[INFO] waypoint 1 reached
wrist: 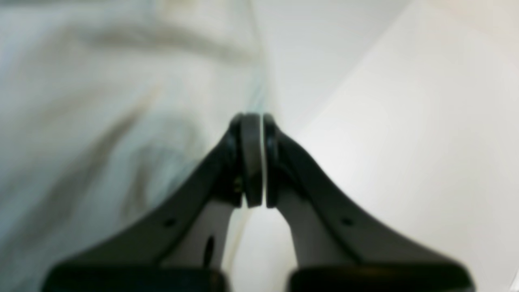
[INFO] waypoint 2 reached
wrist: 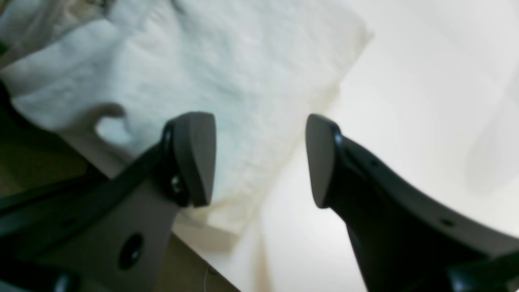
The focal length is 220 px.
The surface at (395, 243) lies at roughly 6.1 cm from the camera.
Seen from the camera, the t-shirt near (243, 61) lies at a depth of 13.8 cm.
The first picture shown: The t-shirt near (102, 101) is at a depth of 14.7 cm.
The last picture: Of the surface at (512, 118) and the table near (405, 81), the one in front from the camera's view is the table near (405, 81).
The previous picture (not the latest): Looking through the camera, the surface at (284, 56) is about 19.1 cm away.
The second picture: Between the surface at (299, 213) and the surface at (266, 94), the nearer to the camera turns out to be the surface at (266, 94).
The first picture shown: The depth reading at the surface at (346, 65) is 21.0 cm.
